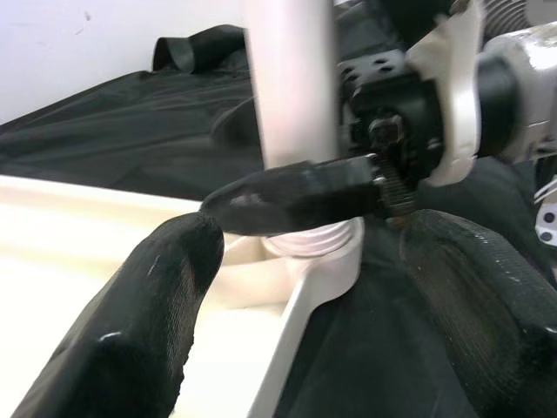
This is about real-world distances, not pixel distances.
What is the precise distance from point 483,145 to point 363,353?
105 millimetres

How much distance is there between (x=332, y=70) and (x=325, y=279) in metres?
0.095

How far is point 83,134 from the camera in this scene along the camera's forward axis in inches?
15.81

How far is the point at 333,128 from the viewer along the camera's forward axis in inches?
5.59

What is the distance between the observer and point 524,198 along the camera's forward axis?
234 mm

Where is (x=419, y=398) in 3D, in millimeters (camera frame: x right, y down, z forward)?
(55, 78, 141)

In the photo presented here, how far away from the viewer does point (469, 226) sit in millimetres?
78

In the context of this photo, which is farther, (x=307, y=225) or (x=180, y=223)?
(x=307, y=225)

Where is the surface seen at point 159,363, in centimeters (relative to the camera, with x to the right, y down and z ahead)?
(-2.1, 2.7, 6.0)

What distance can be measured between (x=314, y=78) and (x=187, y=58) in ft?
1.735

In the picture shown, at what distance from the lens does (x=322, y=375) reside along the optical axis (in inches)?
6.15

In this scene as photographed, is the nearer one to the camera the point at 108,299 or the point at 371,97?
the point at 108,299

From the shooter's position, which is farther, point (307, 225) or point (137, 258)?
point (307, 225)

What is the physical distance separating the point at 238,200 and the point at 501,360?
8.8 centimetres

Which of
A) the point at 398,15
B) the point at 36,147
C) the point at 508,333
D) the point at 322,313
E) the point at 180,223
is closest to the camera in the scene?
the point at 508,333

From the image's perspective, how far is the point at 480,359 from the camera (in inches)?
2.62

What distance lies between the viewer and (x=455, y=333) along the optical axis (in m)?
0.075

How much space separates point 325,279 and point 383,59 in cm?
10.5

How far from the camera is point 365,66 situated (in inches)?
6.09

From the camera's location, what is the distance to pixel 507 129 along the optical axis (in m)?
0.145

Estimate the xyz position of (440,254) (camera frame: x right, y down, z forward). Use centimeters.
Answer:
(3.6, 1.1, 7.9)

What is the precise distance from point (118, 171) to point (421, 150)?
0.274m

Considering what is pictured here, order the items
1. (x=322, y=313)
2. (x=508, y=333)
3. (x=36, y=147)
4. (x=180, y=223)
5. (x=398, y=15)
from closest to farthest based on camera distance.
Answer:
1. (x=508, y=333)
2. (x=180, y=223)
3. (x=398, y=15)
4. (x=322, y=313)
5. (x=36, y=147)
